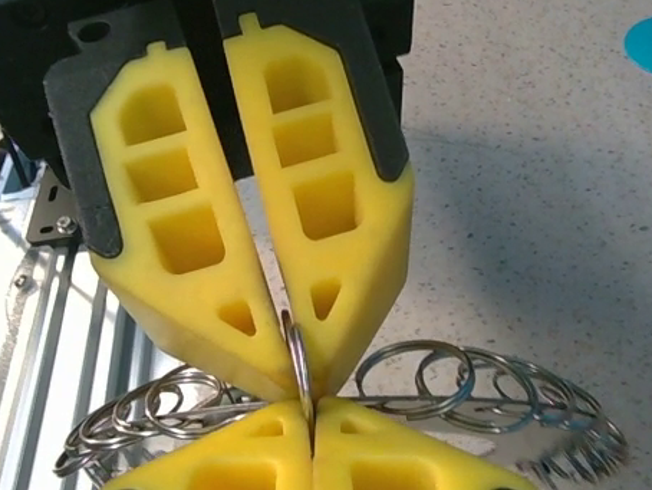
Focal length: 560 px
the spot at pixel (466, 250) depth: 0.363 metres
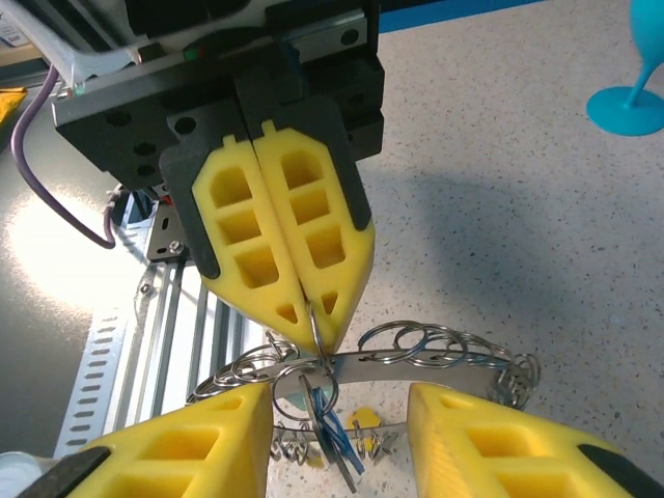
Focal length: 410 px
the spot at pixel (545, 281) depth: 0.334 metres
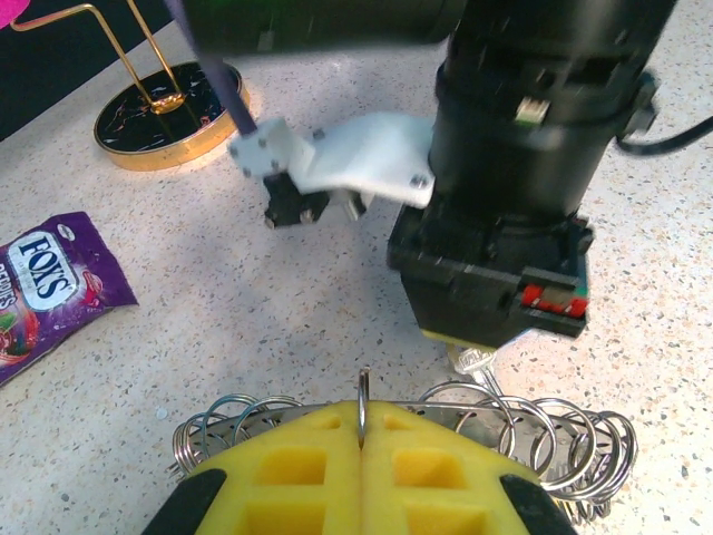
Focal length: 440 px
the spot at pixel (65, 509) depth: 0.236 metres
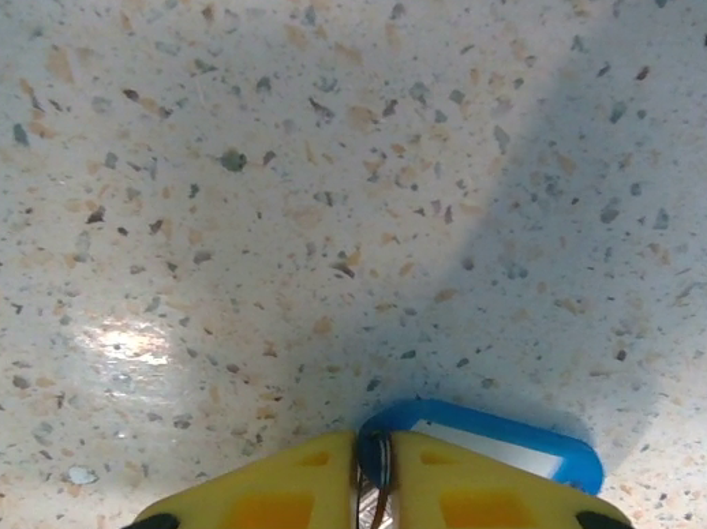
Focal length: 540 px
the blue tag at pixel (501, 438) depth: 0.096 metres
